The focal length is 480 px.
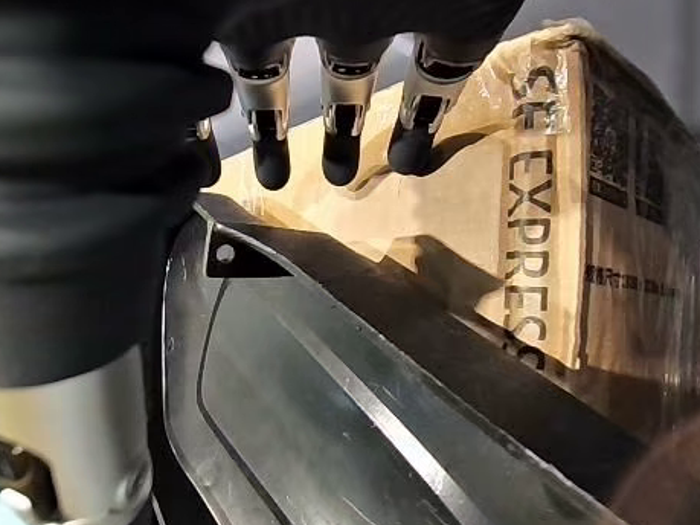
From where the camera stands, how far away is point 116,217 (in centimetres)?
5.4

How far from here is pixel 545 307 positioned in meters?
0.140

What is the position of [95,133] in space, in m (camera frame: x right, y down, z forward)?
(-0.026, -0.013, 0.048)

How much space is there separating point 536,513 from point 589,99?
0.109m

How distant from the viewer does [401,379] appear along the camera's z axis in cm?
11.5

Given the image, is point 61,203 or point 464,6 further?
point 464,6

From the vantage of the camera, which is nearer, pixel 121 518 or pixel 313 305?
pixel 121 518

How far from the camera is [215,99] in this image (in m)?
0.060

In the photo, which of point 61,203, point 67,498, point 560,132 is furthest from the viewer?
point 560,132

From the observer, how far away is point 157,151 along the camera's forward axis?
5.5 centimetres

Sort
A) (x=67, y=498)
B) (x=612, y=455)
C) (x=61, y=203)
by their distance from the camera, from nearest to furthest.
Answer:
(x=61, y=203)
(x=67, y=498)
(x=612, y=455)

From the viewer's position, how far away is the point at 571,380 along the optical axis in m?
0.136

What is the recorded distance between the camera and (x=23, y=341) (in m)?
0.056

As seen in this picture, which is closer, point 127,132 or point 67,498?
point 127,132

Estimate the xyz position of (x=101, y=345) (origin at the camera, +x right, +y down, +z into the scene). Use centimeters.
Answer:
(-3.3, 1.1, 6.1)

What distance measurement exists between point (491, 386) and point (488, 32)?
7.3 centimetres

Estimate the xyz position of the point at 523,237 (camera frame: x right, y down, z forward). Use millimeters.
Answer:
(50, -7, 144)

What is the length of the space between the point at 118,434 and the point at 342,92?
0.099 meters

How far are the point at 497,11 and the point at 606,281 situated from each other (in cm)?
9.3

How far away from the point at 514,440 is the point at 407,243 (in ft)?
0.292

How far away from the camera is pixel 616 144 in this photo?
0.154 meters

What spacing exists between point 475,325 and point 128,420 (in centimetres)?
11.0

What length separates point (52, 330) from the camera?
5.6 centimetres
